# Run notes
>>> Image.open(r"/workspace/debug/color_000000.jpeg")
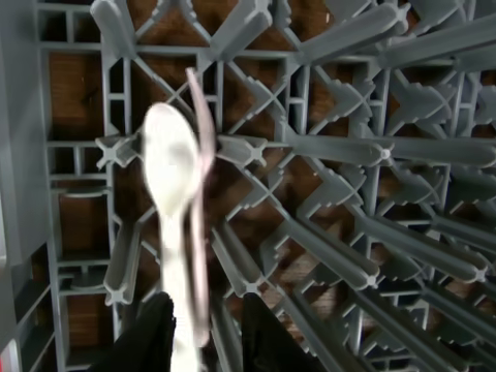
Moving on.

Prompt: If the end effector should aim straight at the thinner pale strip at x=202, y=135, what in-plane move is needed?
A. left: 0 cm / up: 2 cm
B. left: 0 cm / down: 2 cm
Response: A. left: 0 cm / up: 2 cm

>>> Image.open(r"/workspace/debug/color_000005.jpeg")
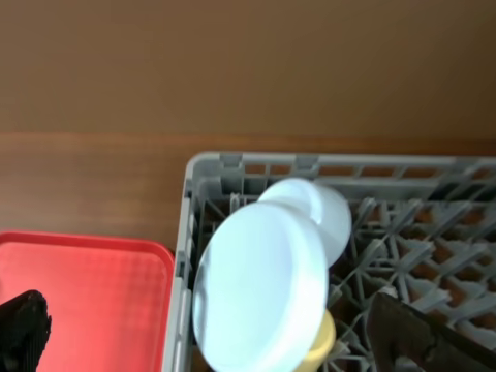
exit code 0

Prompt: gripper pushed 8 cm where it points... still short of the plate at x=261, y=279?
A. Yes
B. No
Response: A. Yes

